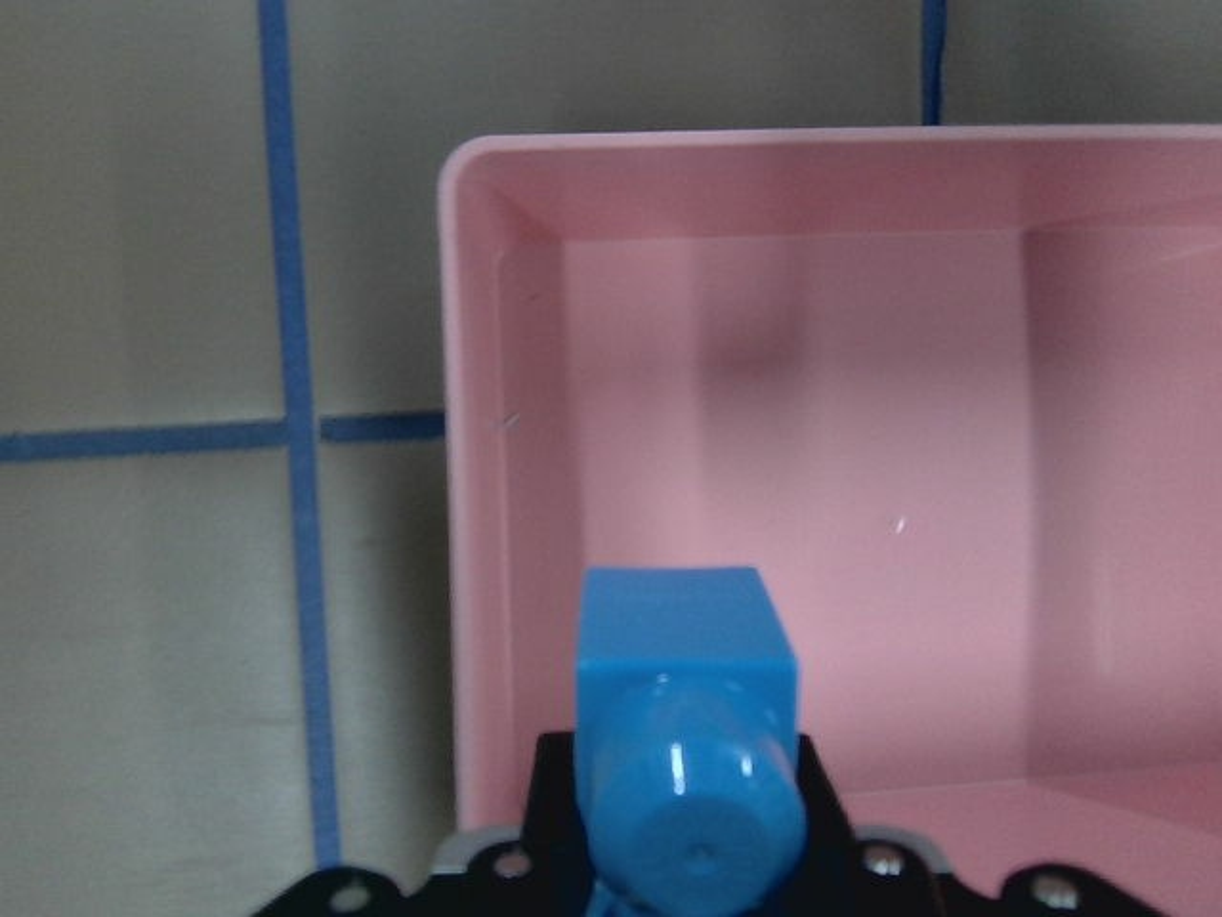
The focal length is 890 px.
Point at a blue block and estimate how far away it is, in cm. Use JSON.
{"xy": [690, 801], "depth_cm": 11.6}
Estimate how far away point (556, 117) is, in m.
0.330
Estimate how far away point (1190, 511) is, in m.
0.361
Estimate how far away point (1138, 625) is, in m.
0.363
